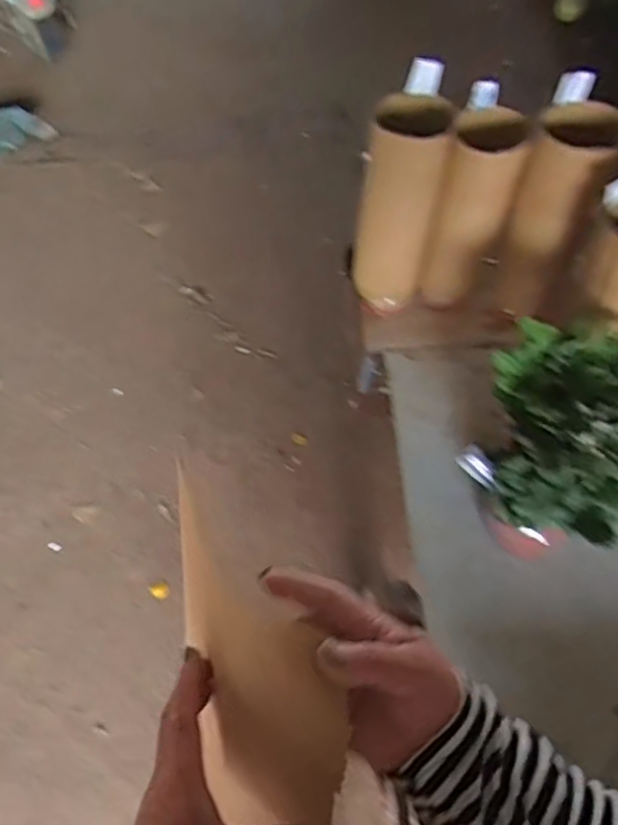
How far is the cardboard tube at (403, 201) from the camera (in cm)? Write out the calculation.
Opposite edges: (418, 95), (382, 312)
Physical size ≈ 39.7 cm
Apparent size = sqrt((418 - 382)^2 + (312 - 95)^2) = 220 px
Focal length ≈ 650 px
Distance from the camera = focal length * physical size / apparent size = 650 * 39.7 / 220 = 117.3 cm
